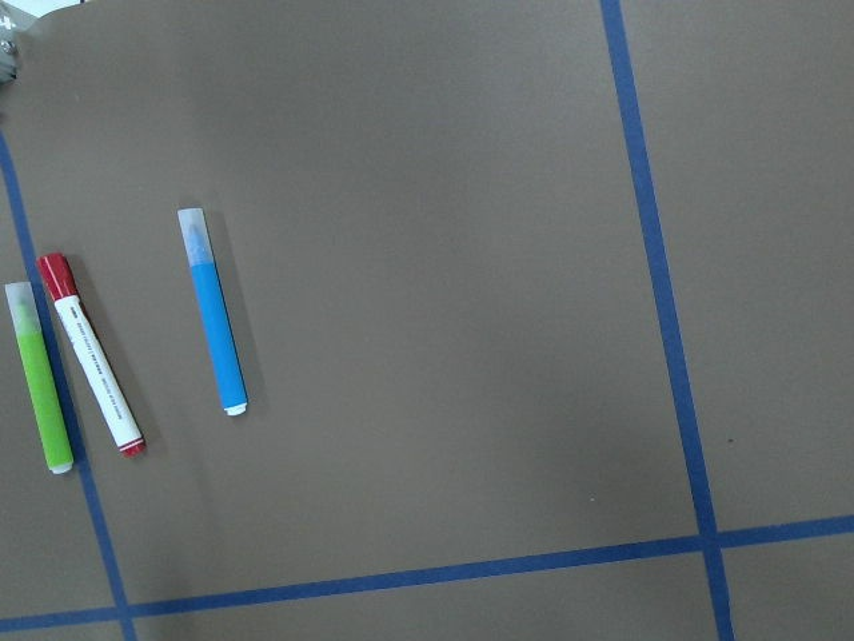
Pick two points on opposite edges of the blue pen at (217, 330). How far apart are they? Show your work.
Real size ≈ 13.3 cm
Edges: (189, 209), (237, 414)
Size in pixels = √((237 − 189)² + (414 − 209)²) = 211 px
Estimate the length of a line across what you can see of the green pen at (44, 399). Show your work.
Real size ≈ 13.2 cm
Edges: (16, 283), (62, 471)
Size in pixels = √((62 − 16)² + (471 − 283)²) = 194 px
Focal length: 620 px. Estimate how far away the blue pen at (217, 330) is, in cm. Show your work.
Distance from the camera = focal length × real size ÷ size in pixels = 620 × 13.3 ÷ 211 = 39.1 cm
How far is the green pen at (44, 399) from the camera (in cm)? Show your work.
Distance from the camera = focal length × real size ÷ size in pixels = 620 × 13.2 ÷ 194 = 42.2 cm
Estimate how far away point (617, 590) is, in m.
0.368
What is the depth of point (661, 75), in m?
0.336
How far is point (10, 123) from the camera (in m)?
0.414
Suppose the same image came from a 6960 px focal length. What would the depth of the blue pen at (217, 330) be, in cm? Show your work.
Distance from the camera = focal length × real size ÷ size in pixels = 6960 × 13.3 ÷ 211 = 438.7 cm
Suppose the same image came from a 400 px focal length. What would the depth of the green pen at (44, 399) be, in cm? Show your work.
Distance from the camera = focal length × real size ÷ size in pixels = 400 × 13.2 ÷ 194 = 27.2 cm
